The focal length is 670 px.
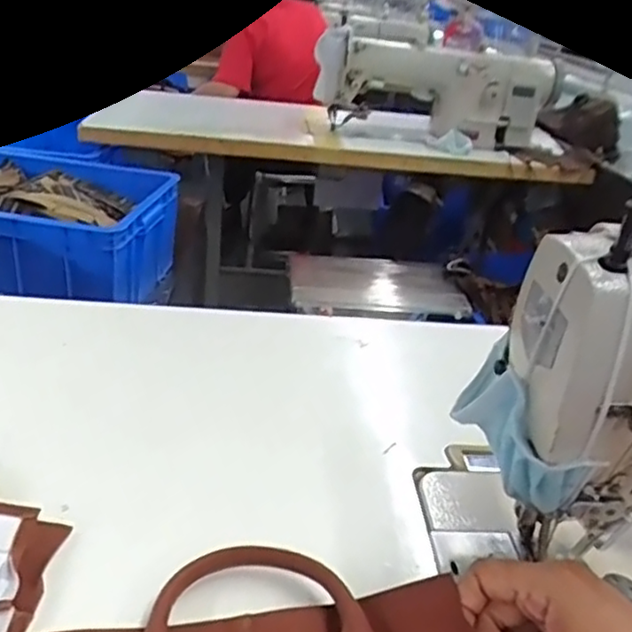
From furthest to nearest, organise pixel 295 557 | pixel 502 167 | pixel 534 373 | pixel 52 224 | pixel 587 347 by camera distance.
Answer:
pixel 502 167 > pixel 52 224 > pixel 295 557 > pixel 534 373 > pixel 587 347

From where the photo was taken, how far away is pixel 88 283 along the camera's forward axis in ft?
3.596

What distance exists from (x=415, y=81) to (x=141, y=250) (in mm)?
799

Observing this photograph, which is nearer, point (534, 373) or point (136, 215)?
point (534, 373)

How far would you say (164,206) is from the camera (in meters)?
1.260

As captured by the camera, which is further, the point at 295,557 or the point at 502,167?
the point at 502,167

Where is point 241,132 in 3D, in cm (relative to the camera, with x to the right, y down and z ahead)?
(-18.6, -45.7, 166.5)

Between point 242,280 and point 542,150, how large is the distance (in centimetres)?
85.5

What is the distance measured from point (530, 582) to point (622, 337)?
0.447ft

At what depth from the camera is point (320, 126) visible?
61.61 inches

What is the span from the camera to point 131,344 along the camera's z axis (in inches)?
27.17

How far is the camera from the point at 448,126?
62.52 inches

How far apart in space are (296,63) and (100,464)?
1680 millimetres

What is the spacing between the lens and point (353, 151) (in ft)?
4.955

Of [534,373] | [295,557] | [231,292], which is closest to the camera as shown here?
[534,373]

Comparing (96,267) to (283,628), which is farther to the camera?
(96,267)

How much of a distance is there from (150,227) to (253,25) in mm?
1033

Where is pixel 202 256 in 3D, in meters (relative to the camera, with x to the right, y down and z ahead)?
(-0.312, -0.163, 1.837)

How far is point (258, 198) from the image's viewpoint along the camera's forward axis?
7.322ft

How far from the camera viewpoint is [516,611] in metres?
0.358

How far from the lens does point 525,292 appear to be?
0.381 metres

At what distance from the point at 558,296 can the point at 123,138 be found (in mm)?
1287

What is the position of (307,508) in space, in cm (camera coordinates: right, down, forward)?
(-0.6, 13.3, 46.2)
